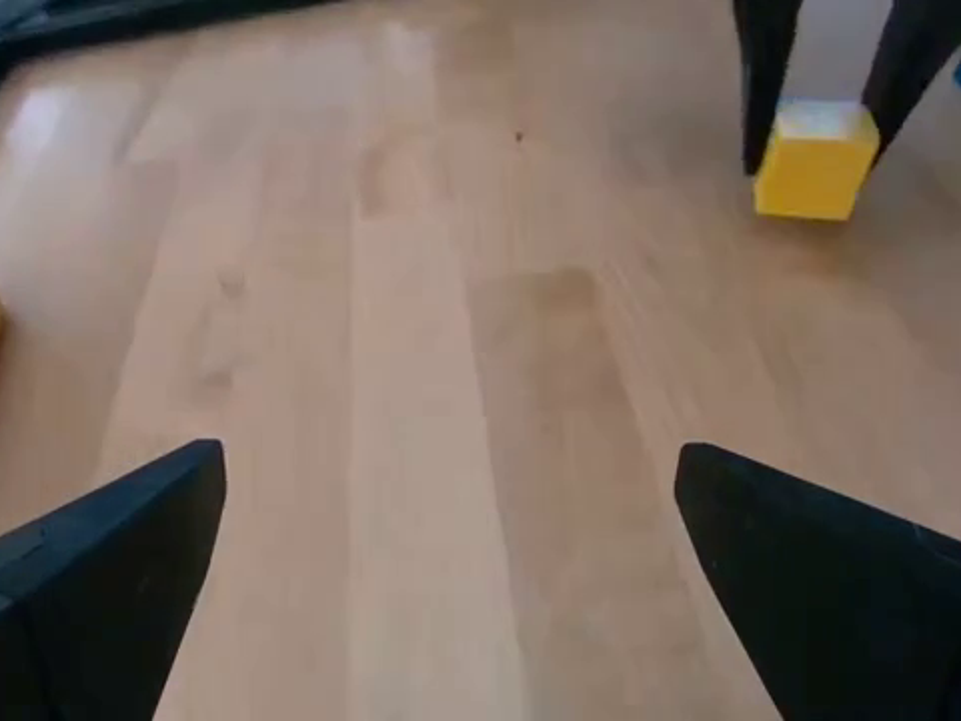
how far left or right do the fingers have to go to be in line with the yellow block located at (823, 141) Approximately 0.135 m to the right.
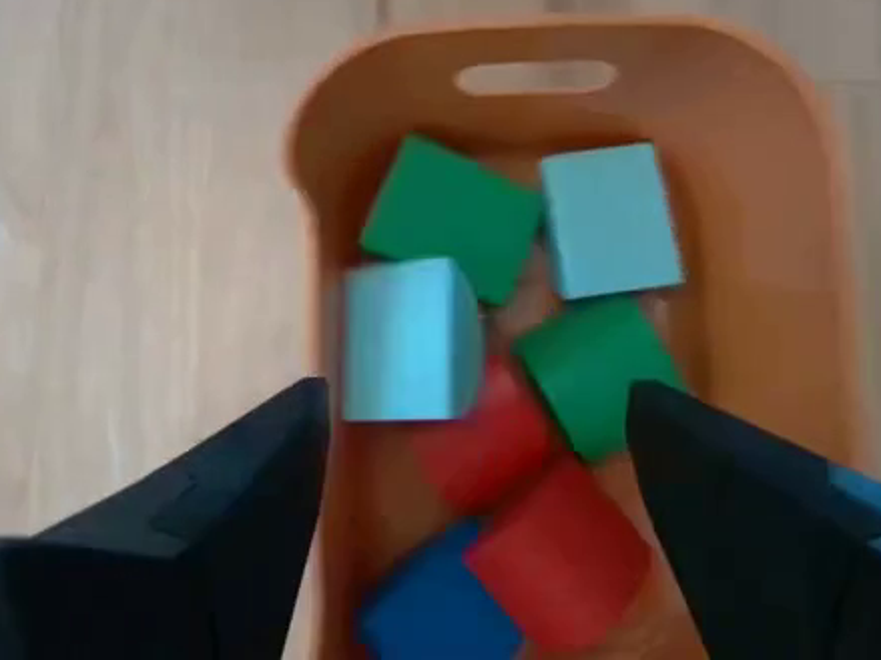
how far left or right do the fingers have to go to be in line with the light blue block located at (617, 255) Approximately 0.037 m to the right.
